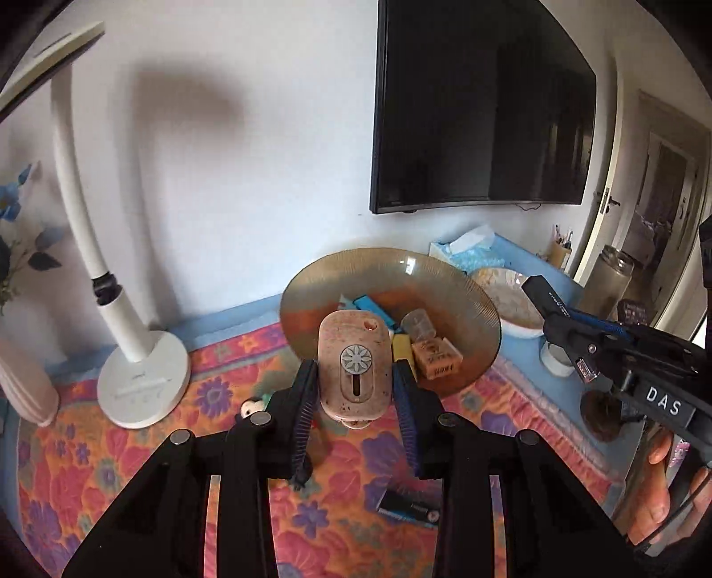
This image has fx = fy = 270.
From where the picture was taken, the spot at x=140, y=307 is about 334 millimetres away.
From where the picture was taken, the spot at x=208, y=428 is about 245 millimetres away.
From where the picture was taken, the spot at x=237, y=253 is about 381 millimetres away.
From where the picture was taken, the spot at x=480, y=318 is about 335 millimetres away.
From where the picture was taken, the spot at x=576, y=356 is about 117 millimetres away.
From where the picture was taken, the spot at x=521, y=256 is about 481 millimetres away.
